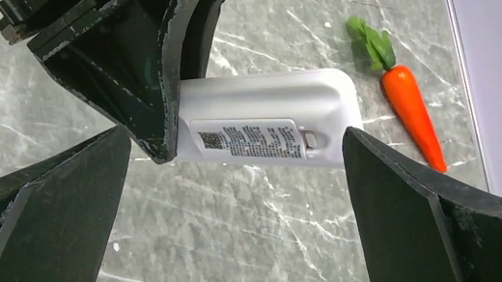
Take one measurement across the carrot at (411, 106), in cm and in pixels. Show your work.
Physical span ≈ 25.7 cm
Opposite edges: (364, 20), (446, 170)
Span in pixels = √((446 - 364)² + (170 - 20)²) = 171 px
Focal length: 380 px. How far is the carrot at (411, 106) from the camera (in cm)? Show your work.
Distance from the camera = focal length × physical span / span in pixels = 380 × 25.7 / 171 = 57.1 cm
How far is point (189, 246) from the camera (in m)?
0.401
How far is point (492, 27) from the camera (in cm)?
64.5
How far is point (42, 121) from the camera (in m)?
0.371
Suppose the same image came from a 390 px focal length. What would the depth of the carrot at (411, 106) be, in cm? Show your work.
Distance from the camera = focal length × physical span / span in pixels = 390 × 25.7 / 171 = 58.6 cm
